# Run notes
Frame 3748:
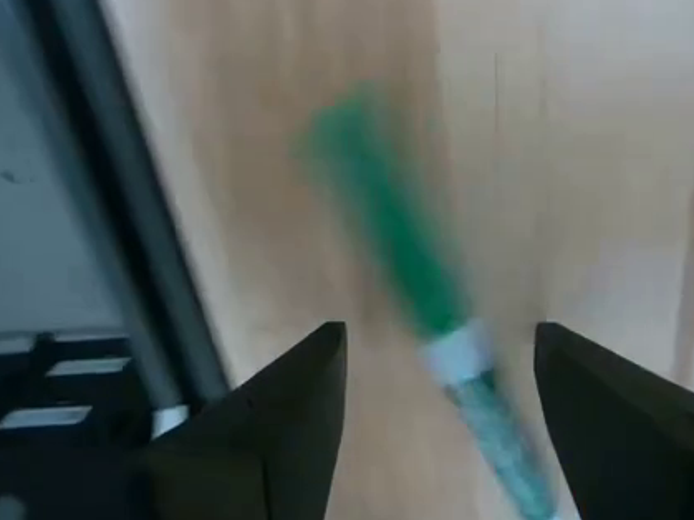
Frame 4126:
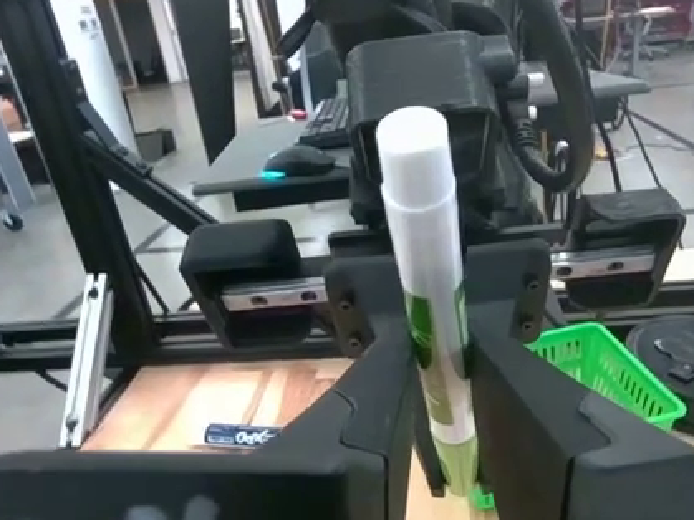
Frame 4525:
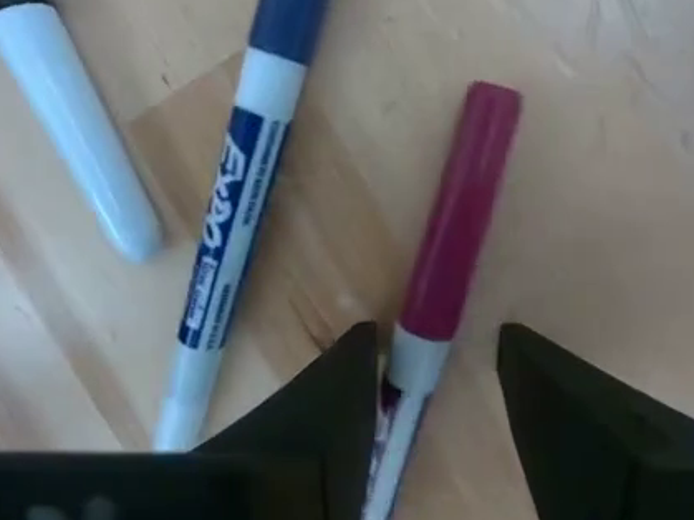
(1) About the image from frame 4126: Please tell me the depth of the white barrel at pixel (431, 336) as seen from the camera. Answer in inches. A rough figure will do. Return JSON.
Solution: {"answer_in": 4}
